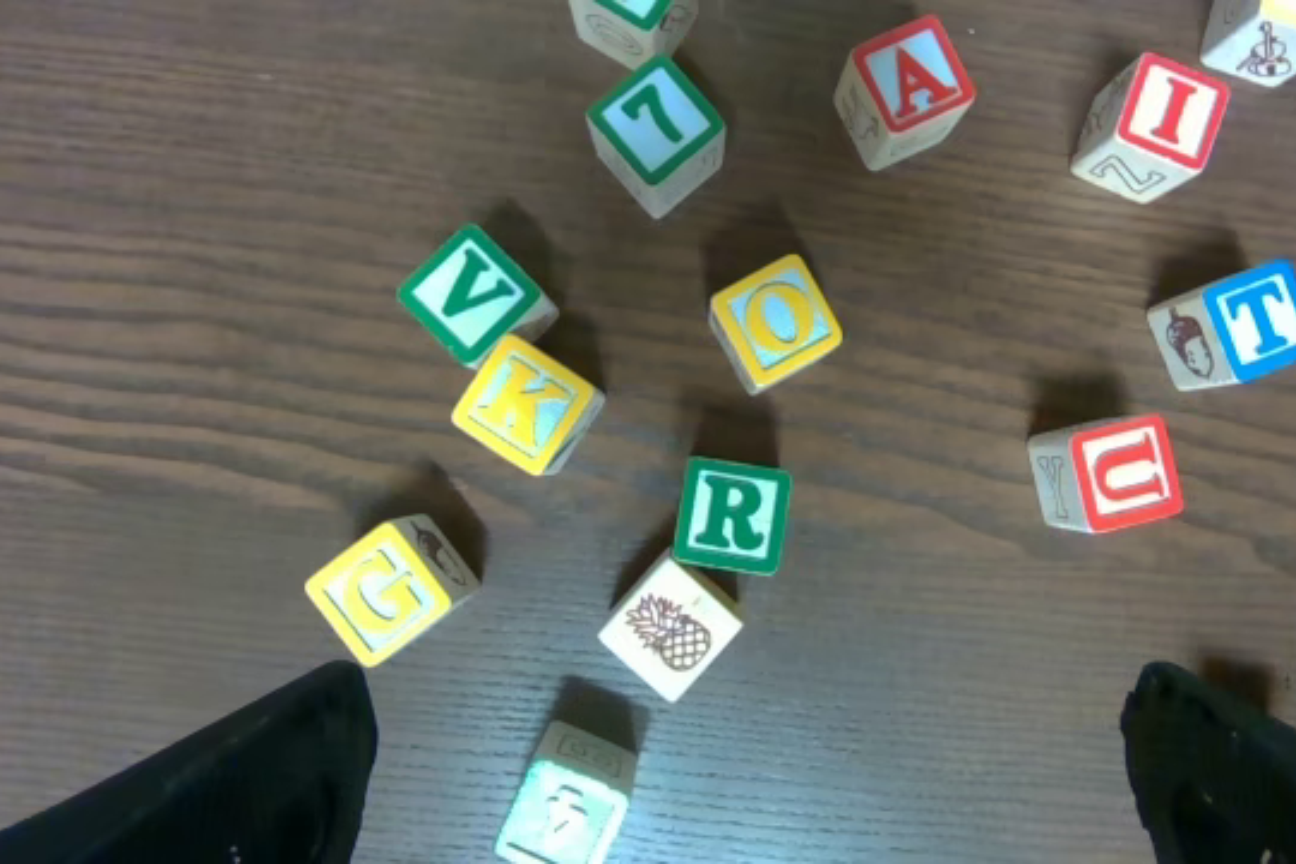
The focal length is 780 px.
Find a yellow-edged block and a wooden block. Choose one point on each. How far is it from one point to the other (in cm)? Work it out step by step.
Yellow-edged block: at (526, 409), depth ≈ 21.8 cm
Wooden block: at (387, 589), depth ≈ 21.4 cm
Gap in the image plane ≈ 6.2 cm
Depth gap = 21.8 − 21.4 = 0.4 cm
Total distance = √(gap in the image plane² + depth gap²) = √(6.2² + 0.4²) = 6.2 cm
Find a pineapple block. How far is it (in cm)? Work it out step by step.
Pixel: (675, 622)
Opposite edges: (633, 668), (709, 584)
Apparent span = √((709 − 633)² + (668 − 584)²) = 113 px
Physical span ≈ 3.1 cm
Depth = focal length × physical span ÷ apparent span = 780 × 3.1 ÷ 113 = 21.4 cm
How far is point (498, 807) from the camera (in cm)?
24.3
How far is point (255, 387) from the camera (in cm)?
24.3
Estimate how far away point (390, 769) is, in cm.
24.2
